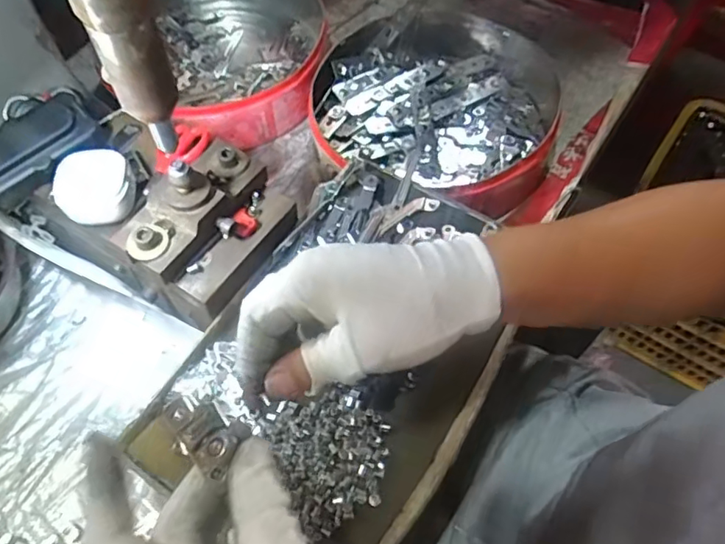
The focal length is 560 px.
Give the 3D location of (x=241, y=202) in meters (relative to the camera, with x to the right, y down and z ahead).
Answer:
(-0.093, -0.052, 0.435)

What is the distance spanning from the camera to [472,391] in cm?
39.5

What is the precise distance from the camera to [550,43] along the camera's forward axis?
709 millimetres

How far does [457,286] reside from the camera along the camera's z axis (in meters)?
0.270

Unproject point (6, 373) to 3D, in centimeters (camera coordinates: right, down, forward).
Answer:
(-30.9, 8.9, 46.8)

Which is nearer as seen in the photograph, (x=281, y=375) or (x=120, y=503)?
(x=120, y=503)

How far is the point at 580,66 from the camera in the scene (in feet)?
2.232

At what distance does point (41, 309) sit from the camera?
1.667ft

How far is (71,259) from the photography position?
0.472 m

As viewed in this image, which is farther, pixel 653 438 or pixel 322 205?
pixel 322 205

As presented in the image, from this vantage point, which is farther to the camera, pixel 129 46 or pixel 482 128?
pixel 482 128

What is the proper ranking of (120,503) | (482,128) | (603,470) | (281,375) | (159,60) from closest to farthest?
(120,503) → (281,375) → (159,60) → (603,470) → (482,128)

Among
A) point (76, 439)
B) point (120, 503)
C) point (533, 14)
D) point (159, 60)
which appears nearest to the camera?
point (120, 503)

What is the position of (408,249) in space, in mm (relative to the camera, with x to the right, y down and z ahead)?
(22, -10, 282)

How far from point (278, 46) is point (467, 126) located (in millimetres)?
255

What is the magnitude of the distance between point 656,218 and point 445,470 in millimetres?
198

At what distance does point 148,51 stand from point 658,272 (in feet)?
1.014

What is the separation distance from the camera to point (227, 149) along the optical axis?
43.3 centimetres

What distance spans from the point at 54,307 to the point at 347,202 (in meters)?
0.290

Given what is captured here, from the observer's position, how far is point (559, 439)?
514mm

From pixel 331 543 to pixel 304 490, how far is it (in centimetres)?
3.6

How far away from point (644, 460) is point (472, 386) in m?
0.117

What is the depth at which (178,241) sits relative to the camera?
1.323ft
